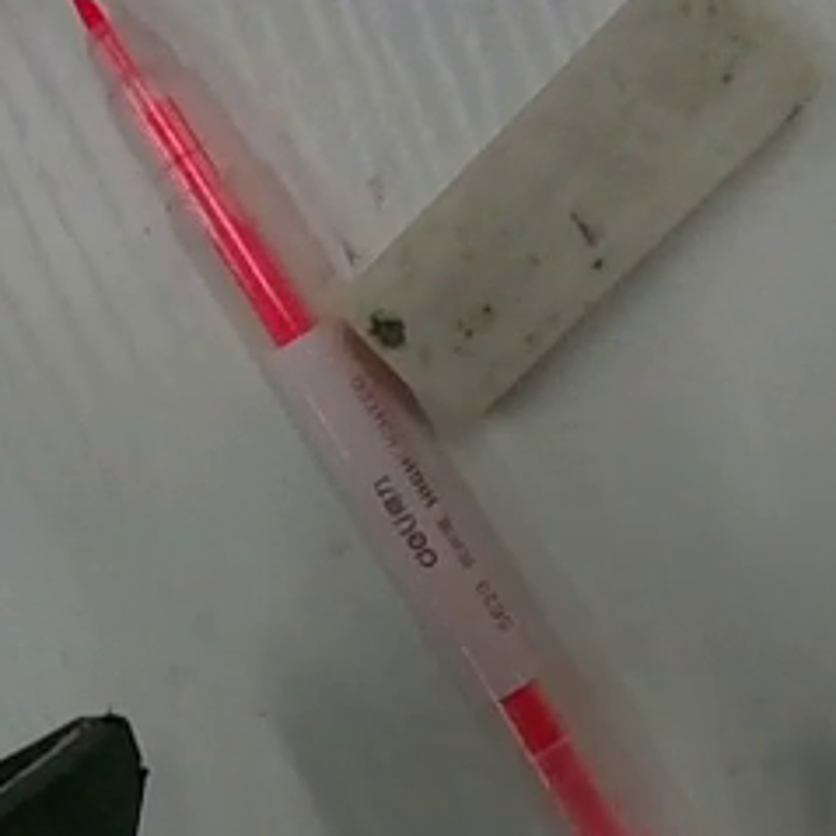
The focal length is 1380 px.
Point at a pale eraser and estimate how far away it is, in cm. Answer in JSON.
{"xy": [687, 82], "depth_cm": 14.1}
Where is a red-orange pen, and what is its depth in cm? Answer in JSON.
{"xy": [421, 519], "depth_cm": 16.7}
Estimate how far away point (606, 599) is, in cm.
16.8
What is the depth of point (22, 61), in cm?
15.6
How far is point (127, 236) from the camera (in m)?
0.161
